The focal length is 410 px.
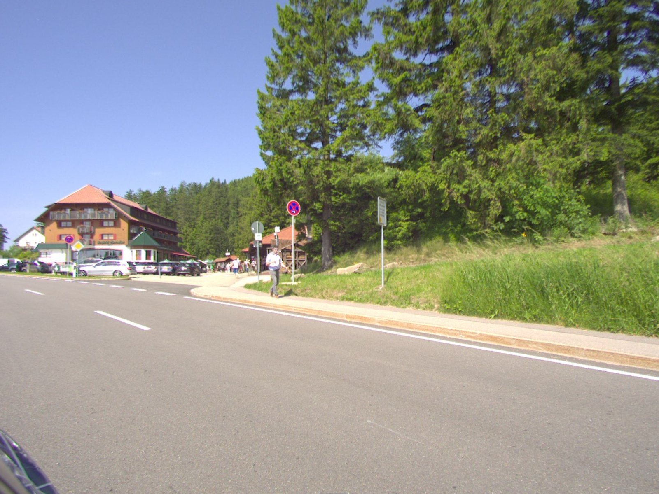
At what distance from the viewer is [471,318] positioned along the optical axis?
9365 millimetres

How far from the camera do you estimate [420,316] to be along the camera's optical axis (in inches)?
381

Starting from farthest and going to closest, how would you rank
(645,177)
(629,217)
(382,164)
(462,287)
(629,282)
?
1. (645,177)
2. (382,164)
3. (629,217)
4. (462,287)
5. (629,282)

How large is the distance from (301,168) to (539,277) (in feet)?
50.3

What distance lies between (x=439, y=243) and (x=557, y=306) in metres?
10.3

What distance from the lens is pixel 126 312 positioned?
452 inches

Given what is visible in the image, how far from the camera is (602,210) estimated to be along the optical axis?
19593 millimetres

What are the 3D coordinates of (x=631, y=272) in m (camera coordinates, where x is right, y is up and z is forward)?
(6.00, -0.50, 8.06)

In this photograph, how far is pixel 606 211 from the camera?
783 inches

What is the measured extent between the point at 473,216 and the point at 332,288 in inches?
289

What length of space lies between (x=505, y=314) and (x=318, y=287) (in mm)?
6972

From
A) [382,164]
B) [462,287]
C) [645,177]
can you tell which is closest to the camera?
[462,287]

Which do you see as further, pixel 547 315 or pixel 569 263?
pixel 569 263

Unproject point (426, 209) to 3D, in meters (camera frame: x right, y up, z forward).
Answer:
(5.02, 1.89, 21.14)

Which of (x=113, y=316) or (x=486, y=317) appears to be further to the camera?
(x=113, y=316)

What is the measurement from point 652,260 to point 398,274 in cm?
690

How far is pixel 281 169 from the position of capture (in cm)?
1957

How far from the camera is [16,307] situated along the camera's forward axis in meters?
13.2

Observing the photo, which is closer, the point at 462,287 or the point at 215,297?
the point at 462,287

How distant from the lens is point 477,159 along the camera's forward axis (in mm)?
18254

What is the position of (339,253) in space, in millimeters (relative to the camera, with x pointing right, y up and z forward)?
(582, -374, 23323)

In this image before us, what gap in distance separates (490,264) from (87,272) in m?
33.5

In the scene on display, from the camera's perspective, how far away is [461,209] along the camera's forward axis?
20.6 metres
